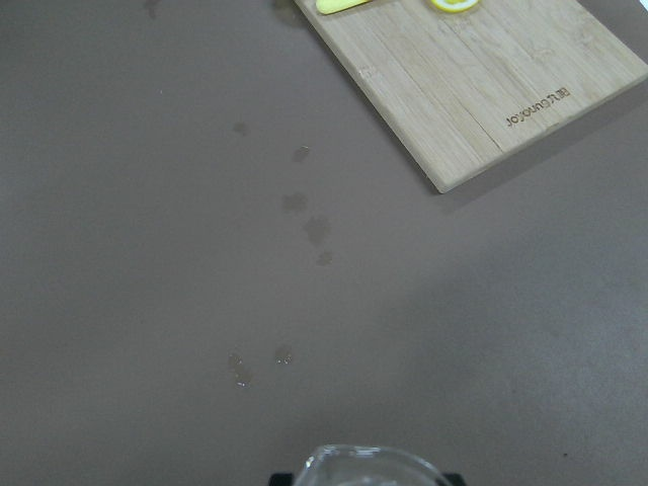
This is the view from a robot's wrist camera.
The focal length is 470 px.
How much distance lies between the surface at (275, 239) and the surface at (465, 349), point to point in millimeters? 186 millimeters.
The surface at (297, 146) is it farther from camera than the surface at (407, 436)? Yes.
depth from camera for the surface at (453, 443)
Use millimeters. 352 millimeters.
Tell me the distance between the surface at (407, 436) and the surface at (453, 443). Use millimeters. 34 millimeters.
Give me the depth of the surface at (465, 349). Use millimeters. 376 millimeters.
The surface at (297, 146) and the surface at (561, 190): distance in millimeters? 247 millimeters.
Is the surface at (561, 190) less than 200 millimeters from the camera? No.
